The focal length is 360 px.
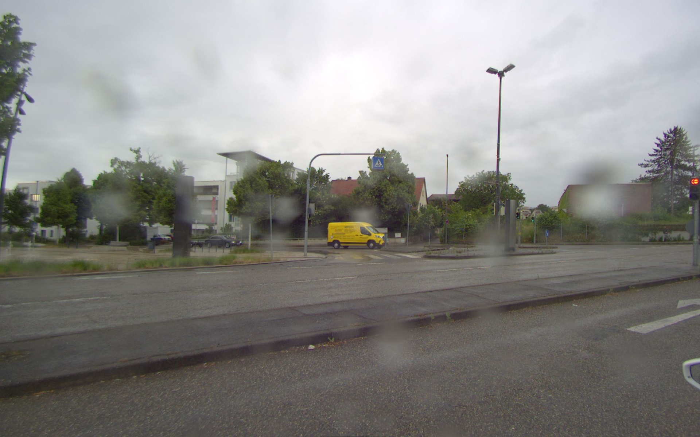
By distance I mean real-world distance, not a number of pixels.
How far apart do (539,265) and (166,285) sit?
1196cm

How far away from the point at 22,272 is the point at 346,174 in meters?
63.3

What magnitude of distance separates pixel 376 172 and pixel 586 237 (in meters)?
23.7

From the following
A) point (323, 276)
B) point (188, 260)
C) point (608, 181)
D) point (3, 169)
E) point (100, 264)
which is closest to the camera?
point (323, 276)

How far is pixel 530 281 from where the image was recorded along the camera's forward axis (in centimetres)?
826

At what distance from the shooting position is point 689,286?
29.3ft

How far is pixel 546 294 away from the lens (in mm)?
7064

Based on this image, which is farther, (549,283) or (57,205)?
(57,205)

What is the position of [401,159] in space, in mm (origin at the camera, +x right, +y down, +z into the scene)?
(6247, -7563, 45821)

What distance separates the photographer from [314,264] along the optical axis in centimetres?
1288

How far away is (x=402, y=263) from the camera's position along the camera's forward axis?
45.2 feet

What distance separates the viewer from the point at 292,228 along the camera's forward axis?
4946 cm

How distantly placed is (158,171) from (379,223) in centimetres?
3779

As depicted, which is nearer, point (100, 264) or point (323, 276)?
point (323, 276)

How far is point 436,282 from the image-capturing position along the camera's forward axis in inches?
350

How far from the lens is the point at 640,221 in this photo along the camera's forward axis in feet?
126

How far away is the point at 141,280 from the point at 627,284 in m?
11.9

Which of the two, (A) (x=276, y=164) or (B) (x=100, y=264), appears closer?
(B) (x=100, y=264)

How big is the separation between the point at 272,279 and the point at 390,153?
120 ft

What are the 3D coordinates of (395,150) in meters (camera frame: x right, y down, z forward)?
(5.18, -8.28, 43.66)

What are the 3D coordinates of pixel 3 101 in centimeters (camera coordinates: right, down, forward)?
(-1153, -381, 1185)

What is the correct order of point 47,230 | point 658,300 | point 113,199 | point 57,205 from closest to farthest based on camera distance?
point 658,300 → point 113,199 → point 57,205 → point 47,230

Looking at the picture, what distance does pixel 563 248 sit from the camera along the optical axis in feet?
73.9
